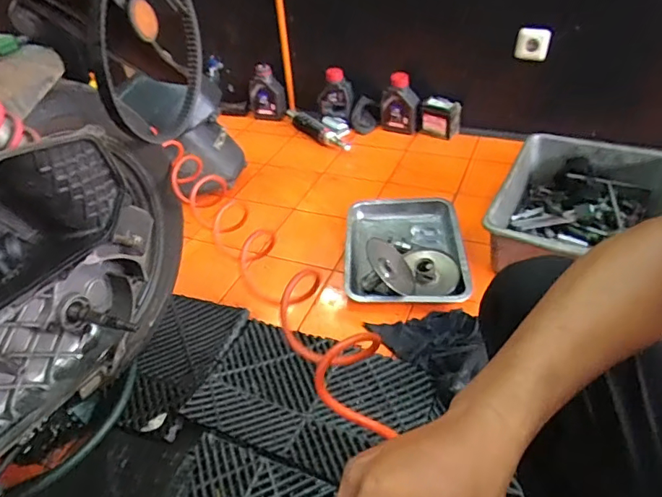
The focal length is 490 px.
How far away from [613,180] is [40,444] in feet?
4.371

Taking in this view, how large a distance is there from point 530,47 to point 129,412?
54.70 inches

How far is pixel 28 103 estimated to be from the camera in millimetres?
615

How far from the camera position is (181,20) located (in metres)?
0.800

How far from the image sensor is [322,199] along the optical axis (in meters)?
1.411

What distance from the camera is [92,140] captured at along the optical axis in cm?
59.9

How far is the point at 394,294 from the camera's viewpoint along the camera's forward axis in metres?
1.017

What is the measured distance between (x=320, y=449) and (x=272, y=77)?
1.356 metres

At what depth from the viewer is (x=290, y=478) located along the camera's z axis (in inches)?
29.71

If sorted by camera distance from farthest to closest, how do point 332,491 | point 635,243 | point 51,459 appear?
1. point 51,459
2. point 332,491
3. point 635,243

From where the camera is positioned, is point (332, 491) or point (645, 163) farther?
point (645, 163)

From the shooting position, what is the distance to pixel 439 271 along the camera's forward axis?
1.065m

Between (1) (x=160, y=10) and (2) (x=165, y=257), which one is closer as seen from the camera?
(1) (x=160, y=10)

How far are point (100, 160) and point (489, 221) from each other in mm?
714

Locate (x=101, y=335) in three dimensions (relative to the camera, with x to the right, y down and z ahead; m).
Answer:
(-0.347, 0.132, 0.743)

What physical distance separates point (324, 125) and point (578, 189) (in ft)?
2.715

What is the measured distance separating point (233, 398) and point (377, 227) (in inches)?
22.39

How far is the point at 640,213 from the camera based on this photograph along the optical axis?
3.927ft

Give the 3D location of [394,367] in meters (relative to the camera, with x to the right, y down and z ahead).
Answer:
(0.118, 0.221, 0.914)

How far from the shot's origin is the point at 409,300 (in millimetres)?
997

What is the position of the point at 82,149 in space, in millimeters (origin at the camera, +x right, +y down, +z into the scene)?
(-300, -119, 595)

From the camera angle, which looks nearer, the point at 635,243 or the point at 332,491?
the point at 635,243

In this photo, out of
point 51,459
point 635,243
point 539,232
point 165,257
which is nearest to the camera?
point 635,243
